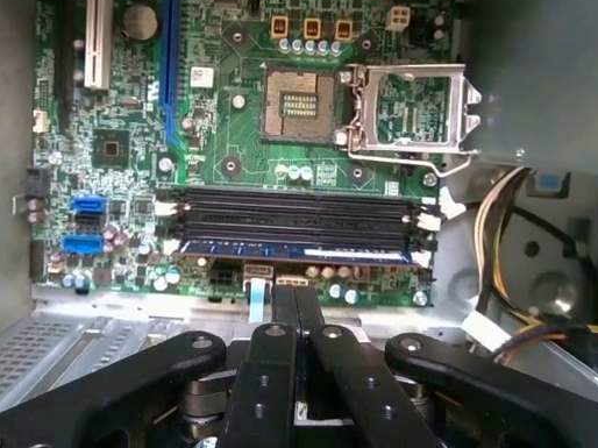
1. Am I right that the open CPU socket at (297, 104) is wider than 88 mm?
no
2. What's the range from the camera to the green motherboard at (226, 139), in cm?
around 27.1 cm
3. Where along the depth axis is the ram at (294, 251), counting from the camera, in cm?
around 26.0 cm
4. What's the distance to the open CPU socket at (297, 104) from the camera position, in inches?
around 10.6 in
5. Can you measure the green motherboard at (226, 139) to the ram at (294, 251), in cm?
around 7.7 cm
